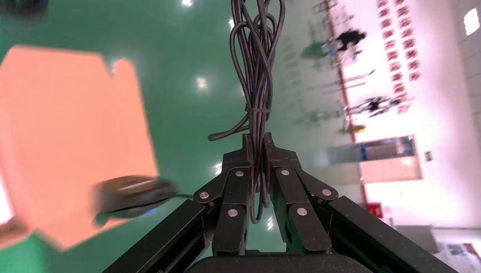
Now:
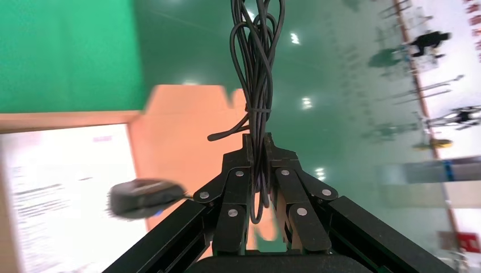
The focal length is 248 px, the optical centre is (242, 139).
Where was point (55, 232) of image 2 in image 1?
out of view
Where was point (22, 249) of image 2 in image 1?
out of view
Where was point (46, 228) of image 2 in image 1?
out of view
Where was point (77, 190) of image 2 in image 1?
out of view
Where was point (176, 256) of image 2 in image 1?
on the gripper
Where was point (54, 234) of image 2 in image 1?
out of view
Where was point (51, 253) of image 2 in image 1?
out of view
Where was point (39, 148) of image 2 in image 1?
out of view
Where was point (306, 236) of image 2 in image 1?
on the gripper
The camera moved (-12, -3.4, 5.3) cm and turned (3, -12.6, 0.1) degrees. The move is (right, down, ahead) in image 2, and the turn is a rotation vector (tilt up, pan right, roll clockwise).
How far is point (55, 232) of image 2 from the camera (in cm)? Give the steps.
Match in image 1: out of view, so can't triangulate
Depth ≈ 30.4 cm
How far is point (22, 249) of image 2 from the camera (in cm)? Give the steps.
Match in image 1: out of view, so can't triangulate
Depth ≈ 28.1 cm
